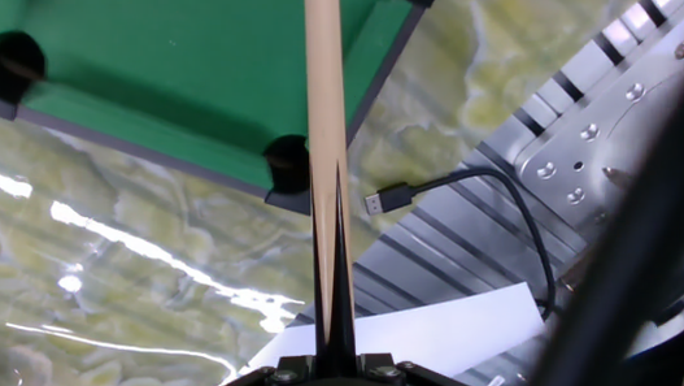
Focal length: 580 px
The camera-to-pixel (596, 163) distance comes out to 51 cm.
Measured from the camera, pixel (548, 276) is 54 cm away.
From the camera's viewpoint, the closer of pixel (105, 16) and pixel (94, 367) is pixel (105, 16).
